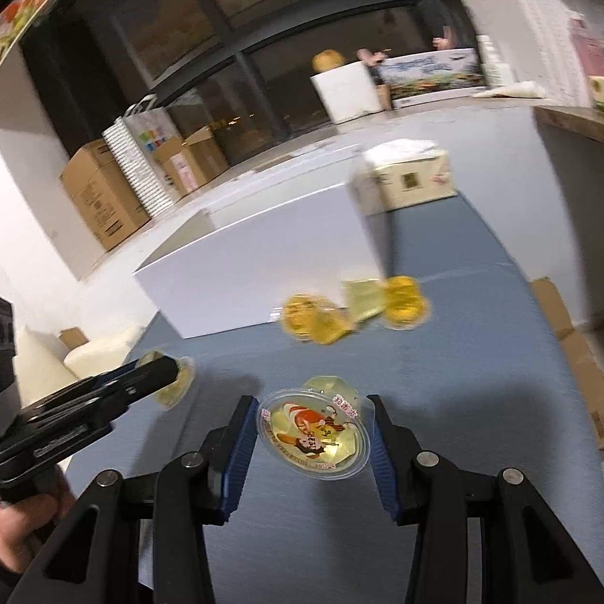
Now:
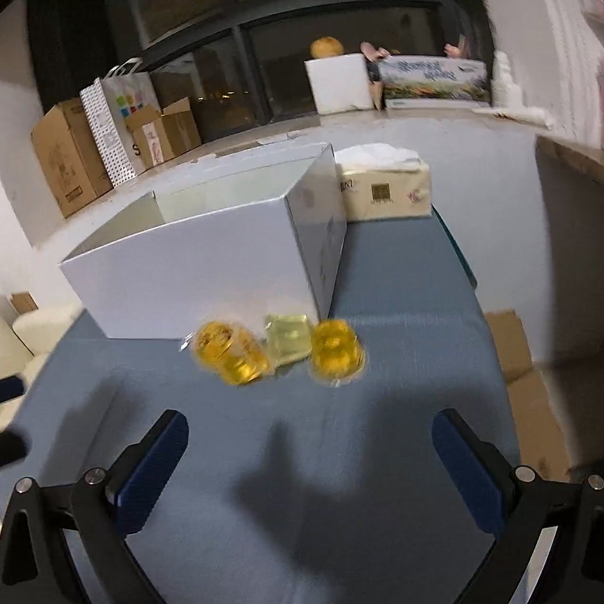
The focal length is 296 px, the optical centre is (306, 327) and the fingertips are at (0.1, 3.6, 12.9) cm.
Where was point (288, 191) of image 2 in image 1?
[345, 180]
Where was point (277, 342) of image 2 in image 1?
[353, 302]
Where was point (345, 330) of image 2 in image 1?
[409, 282]
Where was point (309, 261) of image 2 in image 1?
[369, 234]
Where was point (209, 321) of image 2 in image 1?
[288, 300]
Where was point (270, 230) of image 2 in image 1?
[334, 212]
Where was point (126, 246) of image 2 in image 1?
[197, 248]
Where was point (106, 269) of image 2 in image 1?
[179, 272]
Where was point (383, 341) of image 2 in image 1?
[441, 290]
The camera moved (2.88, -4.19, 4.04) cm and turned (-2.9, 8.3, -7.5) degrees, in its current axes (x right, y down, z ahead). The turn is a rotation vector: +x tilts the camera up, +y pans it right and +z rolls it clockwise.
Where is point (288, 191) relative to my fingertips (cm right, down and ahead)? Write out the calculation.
Same point in image 1: (345, 180)
Lens distortion: too large to triangulate
Depth: about 16.4 cm
Right of the camera: about -1.1 cm
Down from the camera: about -8.2 cm
Offset = (right, down, depth) - fingertips = (-1.1, -8.2, 16.4) - (0.1, 3.6, 12.9) = (-1.2, -11.8, 3.5) cm
Between the fingers? no
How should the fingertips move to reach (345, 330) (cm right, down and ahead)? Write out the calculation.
Same point in image 1: (409, 282)
Lens distortion: small
Corrected for the turn = (409, 282) rotated by (2.9, -8.3, 7.5) degrees = (369, 279)
Shift in y = 279 - 330 = -51 px
Pixels from centre = 279 - 327 = -48 px
Depth = (focal length * move down - pixels from centre * move ahead) / shift = (296 * (-4.19) - (-48) * 4.04) / (-51) = (-1240.24 - (-193.92)) / (-51) = -1046.32 / (-51) = 20.5 cm
Right of the camera = (x - centre x) * depth / focal length = (345 - 306) * 20.5 / 296 = 2.7 cm
Down from the camera = (y - centre y) * depth / focal length = (330 - 327) * 20.5 / 296 = 0.2 cm
Offset = (right, down, depth) - fingertips = (2.7, 0.2, 20.5) - (0.1, 3.6, 12.9) = (2.6, -3.4, 7.6) cm
Between the fingers? no
